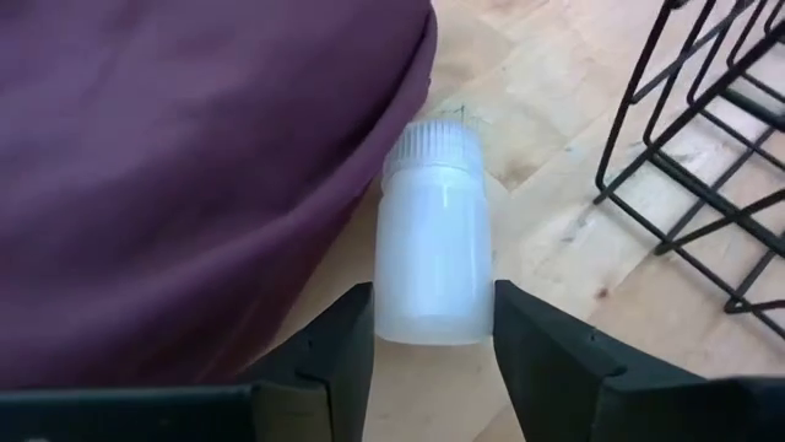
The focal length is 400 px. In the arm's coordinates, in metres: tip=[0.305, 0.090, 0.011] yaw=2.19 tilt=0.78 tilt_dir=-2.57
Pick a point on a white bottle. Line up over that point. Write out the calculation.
White bottle: at (428, 246)
Going straight down, the gripper lands at: (432, 294)
Error right in the image ≈ -0.002 m
Error up in the image ≈ 0.010 m
Image right, in the arm's axes = (cos(yaw), sin(yaw)) = (cos(2.19), sin(2.19)) = (-0.580, 0.814)
Image up, in the arm's axes = (-sin(yaw), cos(yaw)) = (-0.814, -0.580)
Move = error right × image right + error up × image up = -0.002 × (-0.580, 0.814) + 0.010 × (-0.814, -0.580) = (-0.007, -0.007) m
New position = tip + move = (0.305, 0.090) + (-0.007, -0.007) = (0.298, 0.083) m
Distance to move = √((-0.007)² + (-0.007)²) = 0.010 m
Lined up before moving (within 0.02 m)? 0.010 < 0.02, so yes
